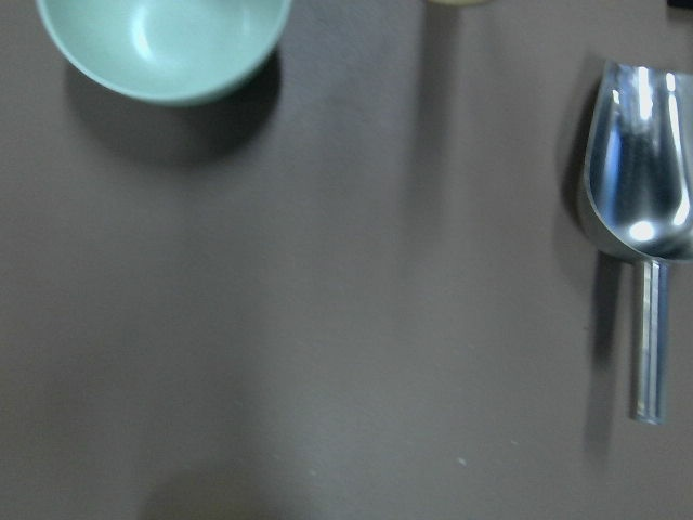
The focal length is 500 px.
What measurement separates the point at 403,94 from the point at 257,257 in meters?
0.141

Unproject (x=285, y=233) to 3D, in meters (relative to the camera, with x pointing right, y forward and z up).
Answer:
(-0.039, 0.315, 0.016)

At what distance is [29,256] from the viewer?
0.981 feet

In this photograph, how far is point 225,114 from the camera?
312mm

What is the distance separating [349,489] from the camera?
1.041 feet

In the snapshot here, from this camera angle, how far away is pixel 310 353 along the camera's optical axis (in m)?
0.316

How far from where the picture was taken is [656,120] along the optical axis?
1.046 ft

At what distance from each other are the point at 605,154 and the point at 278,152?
0.207m

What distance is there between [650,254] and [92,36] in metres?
0.355

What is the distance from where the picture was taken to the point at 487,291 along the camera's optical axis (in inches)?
12.97

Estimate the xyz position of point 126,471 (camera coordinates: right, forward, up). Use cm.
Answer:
(-13.4, 30.3, -12.9)

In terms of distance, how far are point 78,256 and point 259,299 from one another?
111 millimetres

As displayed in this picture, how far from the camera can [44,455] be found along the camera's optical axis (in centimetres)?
29.8

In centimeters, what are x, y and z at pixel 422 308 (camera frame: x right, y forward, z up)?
(4.9, 32.5, -3.2)

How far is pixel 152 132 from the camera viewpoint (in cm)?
30.8

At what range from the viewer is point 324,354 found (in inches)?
12.48

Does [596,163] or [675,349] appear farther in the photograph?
[675,349]

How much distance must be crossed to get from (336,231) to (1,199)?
0.201 m

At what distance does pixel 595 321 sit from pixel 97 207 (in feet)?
1.077

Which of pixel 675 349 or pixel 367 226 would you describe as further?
pixel 675 349
